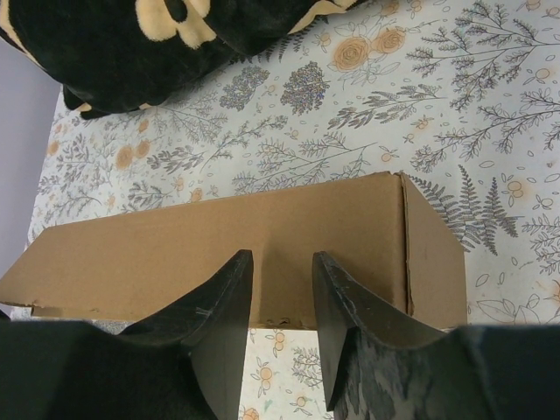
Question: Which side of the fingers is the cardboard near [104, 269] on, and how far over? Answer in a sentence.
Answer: To be in line with the cardboard, the fingertips should slide 10.2 cm left.

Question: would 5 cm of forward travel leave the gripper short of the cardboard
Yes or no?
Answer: No.

